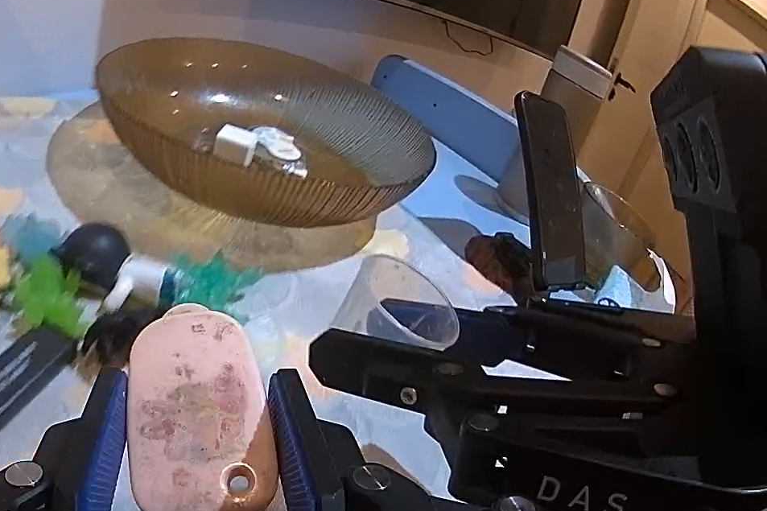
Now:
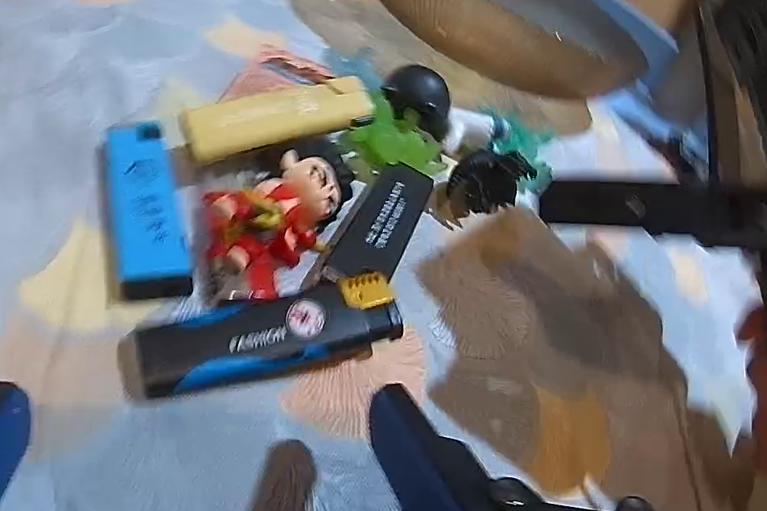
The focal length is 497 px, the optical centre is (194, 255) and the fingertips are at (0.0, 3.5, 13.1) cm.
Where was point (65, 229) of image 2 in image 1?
out of view
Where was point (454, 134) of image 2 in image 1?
[118, 290]
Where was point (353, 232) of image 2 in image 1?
out of view
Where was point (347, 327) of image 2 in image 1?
out of view
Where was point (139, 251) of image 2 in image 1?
out of view
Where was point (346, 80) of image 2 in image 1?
out of view
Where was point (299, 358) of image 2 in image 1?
out of view
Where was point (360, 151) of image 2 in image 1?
[24, 310]
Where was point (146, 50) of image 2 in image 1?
out of view
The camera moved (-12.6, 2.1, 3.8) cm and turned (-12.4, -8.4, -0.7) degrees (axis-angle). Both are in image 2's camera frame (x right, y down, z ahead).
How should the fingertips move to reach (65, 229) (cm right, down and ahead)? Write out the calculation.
Match in image 1: out of view, so can't triangulate
Depth by eye ≈ 17.7 cm
Right of the camera = (x − centre x) × depth ÷ focal length = (65 − 194) × 17.7 ÷ 497 = -4.6 cm
Down from the camera = (y − centre y) × depth ÷ focal length = (229 − 255) × 17.7 ÷ 497 = -0.9 cm
Offset = (right, down, depth) − fingertips = (-4.6, -0.9, 17.7) − (0.0, 3.5, 13.1) = (-4.6, -4.4, 4.6) cm
Would the fingertips close on that exact spot? no
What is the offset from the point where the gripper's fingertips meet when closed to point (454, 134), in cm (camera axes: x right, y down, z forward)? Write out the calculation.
Match in image 1: (118, 290)
Lens distortion: too large to triangulate
Depth by eye ≈ 21.0 cm
Right of the camera ≈ 12.4 cm
Down from the camera ≈ -5.8 cm
Offset = (right, down, depth) − fingertips = (12.4, -5.8, 21.0) − (0.0, 3.5, 13.1) = (12.4, -9.3, 7.9) cm
Would the fingertips close on that exact spot? no
